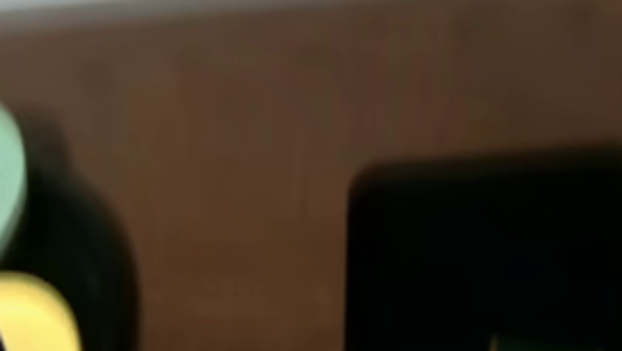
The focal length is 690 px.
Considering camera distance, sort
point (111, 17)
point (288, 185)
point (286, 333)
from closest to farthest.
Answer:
point (286, 333)
point (288, 185)
point (111, 17)

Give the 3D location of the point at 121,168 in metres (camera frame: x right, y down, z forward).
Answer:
(-0.146, -0.007, 0.536)

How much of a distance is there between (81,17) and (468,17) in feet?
1.258

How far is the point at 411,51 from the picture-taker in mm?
560

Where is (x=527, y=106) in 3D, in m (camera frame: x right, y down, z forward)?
(0.159, -0.051, 0.497)

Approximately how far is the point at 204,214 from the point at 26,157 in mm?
144

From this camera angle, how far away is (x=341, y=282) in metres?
0.433

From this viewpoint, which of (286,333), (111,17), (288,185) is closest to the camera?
(286,333)

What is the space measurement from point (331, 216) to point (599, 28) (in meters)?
0.271

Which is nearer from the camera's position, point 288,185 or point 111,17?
point 288,185

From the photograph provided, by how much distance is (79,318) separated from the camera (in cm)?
44.4

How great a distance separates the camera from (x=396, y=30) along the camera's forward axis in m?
0.582

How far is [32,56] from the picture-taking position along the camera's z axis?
0.659 meters

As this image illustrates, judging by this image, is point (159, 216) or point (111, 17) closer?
point (159, 216)

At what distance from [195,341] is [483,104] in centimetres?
26.3

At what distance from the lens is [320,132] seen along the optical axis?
1.712 ft

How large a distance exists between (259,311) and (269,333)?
0.016m

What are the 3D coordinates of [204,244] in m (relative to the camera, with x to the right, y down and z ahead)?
(-0.072, 0.046, 0.473)

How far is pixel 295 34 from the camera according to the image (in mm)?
604

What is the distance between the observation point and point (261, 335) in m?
0.421

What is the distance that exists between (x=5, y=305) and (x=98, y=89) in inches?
8.94

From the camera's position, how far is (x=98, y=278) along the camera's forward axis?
46.4 cm
